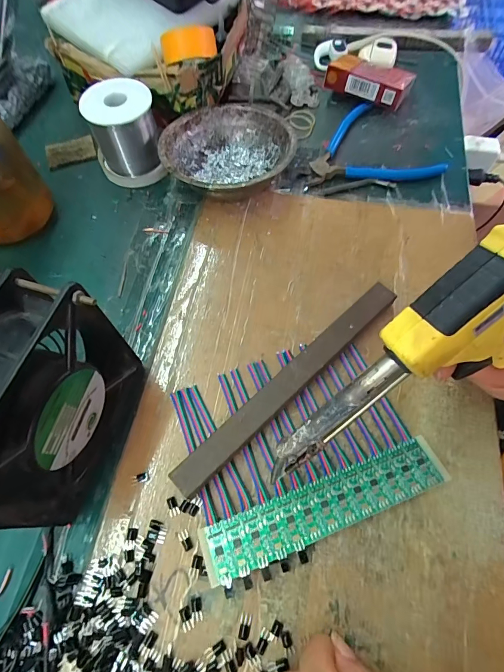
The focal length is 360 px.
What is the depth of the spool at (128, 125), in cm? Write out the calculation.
Endpoints: (111, 79), (131, 188)
Real span ≈ 11.0 cm
Apparent span = √((131 - 111)² + (188 - 79)²) = 111 px
Depth = focal length · real span / apparent span = 360 · 11.0 / 111 = 35.7 cm
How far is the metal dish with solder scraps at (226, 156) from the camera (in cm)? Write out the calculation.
Endpoints: (157, 150), (296, 150)
Real span ≈ 13.7 cm
Apparent span = 296 - 157 = 139 px
Depth = focal length · real span / apparent span = 360 · 13.7 / 139 = 35.5 cm
